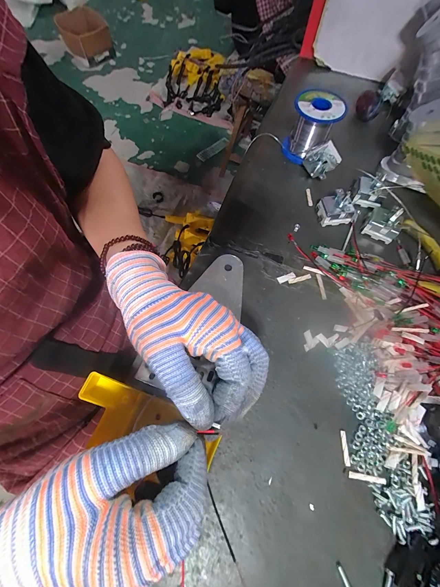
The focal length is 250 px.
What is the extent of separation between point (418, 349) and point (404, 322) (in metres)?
0.03

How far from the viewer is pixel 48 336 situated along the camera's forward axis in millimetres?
266

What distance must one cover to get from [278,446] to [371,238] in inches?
10.48

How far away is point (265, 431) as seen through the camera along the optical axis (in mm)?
232

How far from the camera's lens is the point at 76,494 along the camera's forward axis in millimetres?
129

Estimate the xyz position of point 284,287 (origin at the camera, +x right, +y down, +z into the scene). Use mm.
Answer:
(74, -7, 285)

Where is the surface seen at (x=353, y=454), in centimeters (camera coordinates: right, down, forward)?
(12.1, 14.5, 22.6)

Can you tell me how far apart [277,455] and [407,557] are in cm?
12.1

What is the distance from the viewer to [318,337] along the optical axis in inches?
10.29

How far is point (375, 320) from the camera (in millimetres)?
268

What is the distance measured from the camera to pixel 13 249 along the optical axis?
7.16 inches

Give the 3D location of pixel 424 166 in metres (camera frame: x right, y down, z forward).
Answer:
(0.233, -0.145, 0.285)

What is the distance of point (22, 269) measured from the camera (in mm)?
192

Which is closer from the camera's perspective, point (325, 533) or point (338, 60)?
point (325, 533)

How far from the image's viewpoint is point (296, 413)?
0.24 m

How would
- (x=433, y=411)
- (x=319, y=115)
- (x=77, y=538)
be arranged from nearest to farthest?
1. (x=77, y=538)
2. (x=433, y=411)
3. (x=319, y=115)

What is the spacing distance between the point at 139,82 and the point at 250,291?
211.9 cm

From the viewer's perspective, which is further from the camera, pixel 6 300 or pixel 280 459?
pixel 280 459

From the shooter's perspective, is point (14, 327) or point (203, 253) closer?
point (14, 327)

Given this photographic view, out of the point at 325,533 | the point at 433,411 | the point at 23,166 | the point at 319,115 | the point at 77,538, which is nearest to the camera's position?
the point at 77,538

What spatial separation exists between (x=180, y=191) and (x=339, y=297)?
4.019 feet

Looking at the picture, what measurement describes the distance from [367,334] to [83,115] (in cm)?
36.6

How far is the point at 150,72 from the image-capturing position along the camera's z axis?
181.6 cm
